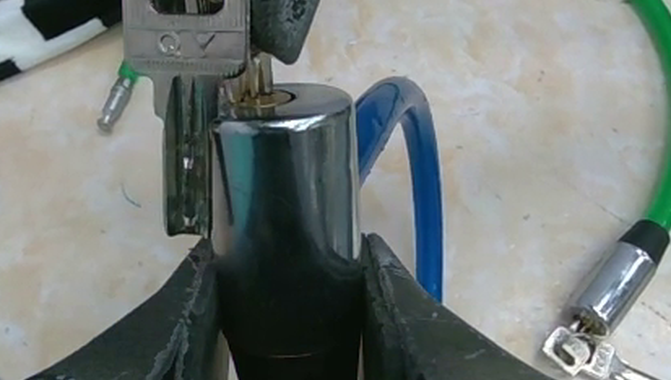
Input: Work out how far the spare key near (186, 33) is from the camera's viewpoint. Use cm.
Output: 9.9 cm
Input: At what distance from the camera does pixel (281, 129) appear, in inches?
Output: 3.9 in
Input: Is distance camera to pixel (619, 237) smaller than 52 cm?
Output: Yep
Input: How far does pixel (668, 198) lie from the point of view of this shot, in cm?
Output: 34.4 cm
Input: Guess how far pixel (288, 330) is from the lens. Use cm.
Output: 11.1 cm
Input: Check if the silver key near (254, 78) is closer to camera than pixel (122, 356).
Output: Nope
